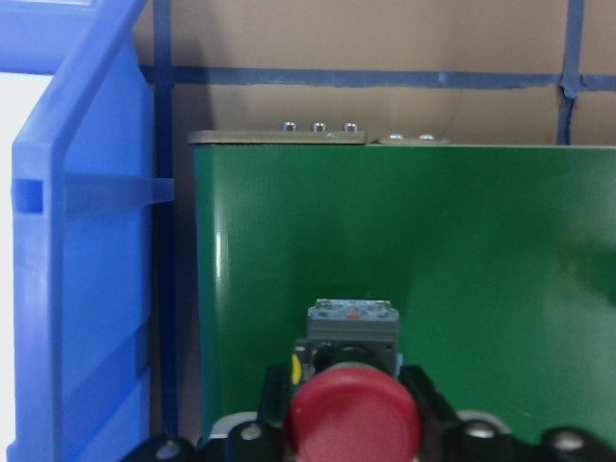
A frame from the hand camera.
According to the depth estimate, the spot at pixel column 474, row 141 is 11 in from the camera.
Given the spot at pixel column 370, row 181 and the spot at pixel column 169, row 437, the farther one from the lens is the spot at pixel column 370, row 181.
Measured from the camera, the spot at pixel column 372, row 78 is 10 in away.
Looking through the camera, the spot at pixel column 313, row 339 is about 6 in away.
